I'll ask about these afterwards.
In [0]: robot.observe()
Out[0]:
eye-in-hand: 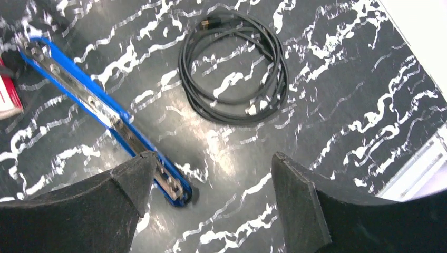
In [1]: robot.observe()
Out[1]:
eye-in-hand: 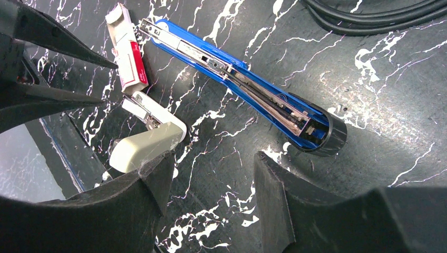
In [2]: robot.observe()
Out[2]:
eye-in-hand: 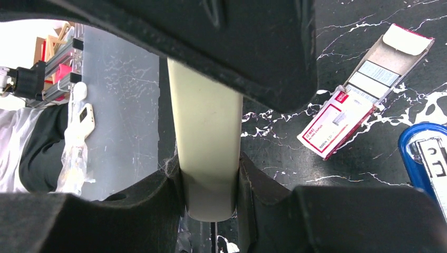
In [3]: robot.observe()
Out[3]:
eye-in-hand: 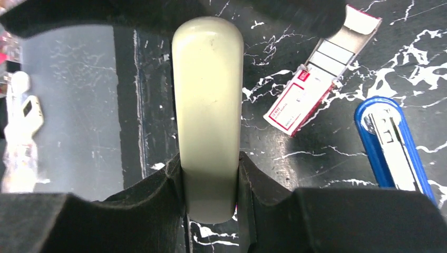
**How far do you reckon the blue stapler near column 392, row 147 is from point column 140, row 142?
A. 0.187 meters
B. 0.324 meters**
B

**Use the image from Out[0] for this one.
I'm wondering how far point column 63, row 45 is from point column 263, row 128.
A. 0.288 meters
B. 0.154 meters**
A

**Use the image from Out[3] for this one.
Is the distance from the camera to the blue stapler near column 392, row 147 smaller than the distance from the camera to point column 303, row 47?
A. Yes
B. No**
A

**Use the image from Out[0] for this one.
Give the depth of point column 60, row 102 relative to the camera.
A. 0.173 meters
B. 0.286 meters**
B

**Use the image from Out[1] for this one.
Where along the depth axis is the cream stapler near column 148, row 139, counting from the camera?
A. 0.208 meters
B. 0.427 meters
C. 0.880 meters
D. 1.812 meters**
A

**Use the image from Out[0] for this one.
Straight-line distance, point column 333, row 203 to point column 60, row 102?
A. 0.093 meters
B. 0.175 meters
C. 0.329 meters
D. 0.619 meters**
C

